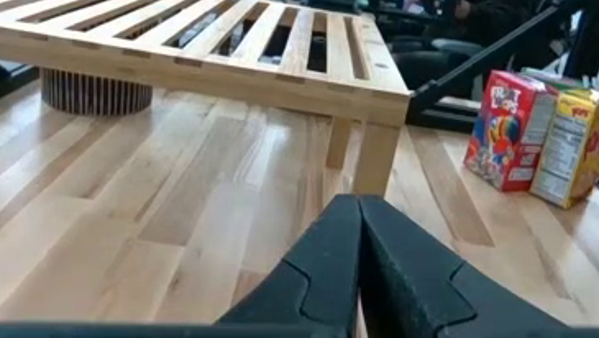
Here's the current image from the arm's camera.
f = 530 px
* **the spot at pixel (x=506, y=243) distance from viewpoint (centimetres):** 48.8
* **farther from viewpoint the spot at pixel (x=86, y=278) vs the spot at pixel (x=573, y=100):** spot at pixel (x=573, y=100)
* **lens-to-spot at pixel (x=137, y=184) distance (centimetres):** 48.8
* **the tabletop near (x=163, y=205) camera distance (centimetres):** 45.9
